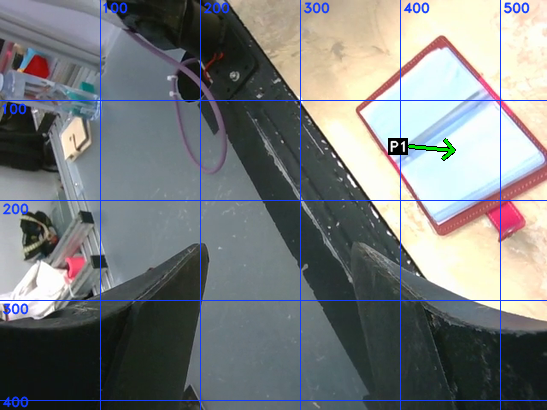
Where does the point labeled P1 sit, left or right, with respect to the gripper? Right
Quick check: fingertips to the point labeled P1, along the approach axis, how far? About 0.148 m
